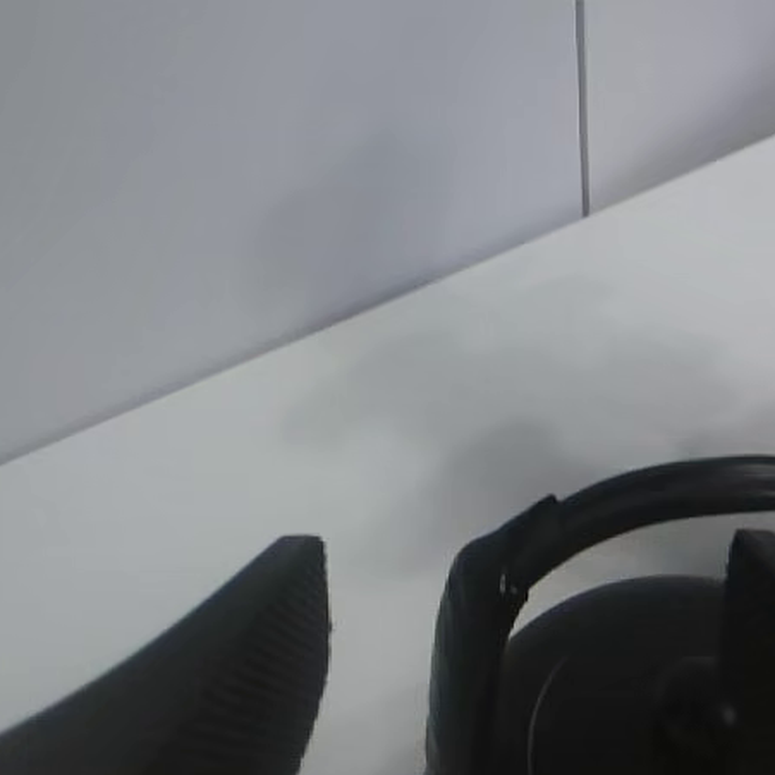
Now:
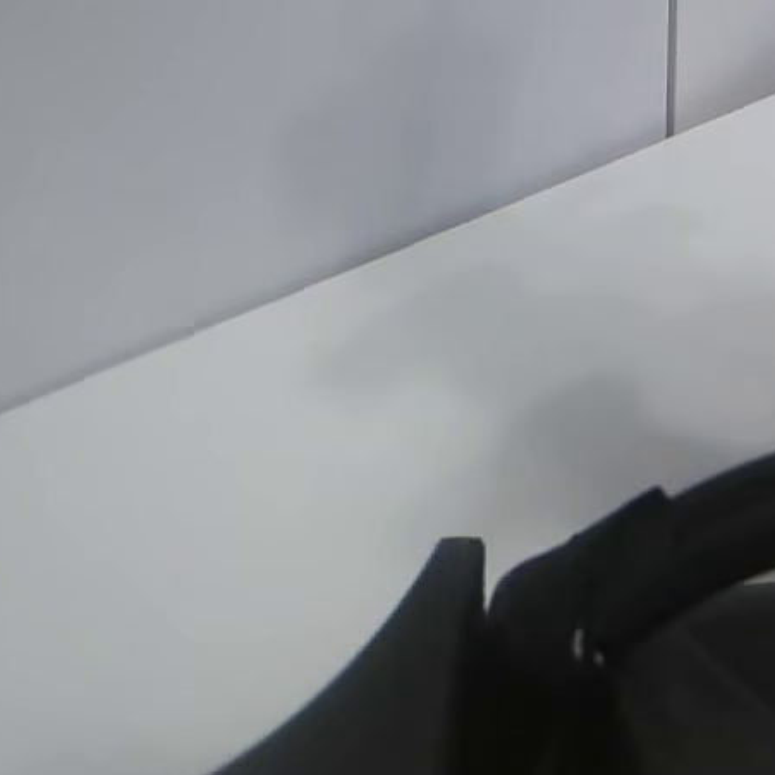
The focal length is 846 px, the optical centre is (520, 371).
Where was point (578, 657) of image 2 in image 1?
on the gripper
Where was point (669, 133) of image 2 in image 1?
[585, 213]
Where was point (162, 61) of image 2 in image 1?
[151, 166]
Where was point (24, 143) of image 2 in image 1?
[34, 236]
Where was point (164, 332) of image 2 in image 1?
[145, 392]
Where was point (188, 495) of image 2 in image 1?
[172, 529]
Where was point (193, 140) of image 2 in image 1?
[175, 229]
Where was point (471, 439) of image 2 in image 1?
[414, 475]
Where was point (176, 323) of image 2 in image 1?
[156, 384]
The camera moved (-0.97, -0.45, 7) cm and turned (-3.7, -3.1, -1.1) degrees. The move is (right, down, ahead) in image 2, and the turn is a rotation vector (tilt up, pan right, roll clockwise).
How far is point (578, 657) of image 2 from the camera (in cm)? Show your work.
In image 1: it moves with the camera, so can't triangulate
Depth ≈ 9.1 cm
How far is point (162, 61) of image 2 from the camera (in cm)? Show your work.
In image 1: (151, 166)
Lens distortion: small
Corrected for the turn = (151, 166) rotated by (3.7, 3.1, 1.1) degrees = (203, 106)
Disparity in y = 106 - 61 = 45 px
Pixels from centre = 106 - 371 = -265 px
Depth = (focal length × move down - pixels from centre × move ahead) / disparity = (846 × (-0.45) - (-265) × 7) / 45 = (-380.7 - (-1855)) / 45 = 1474.3 / 45 = 32.8 cm
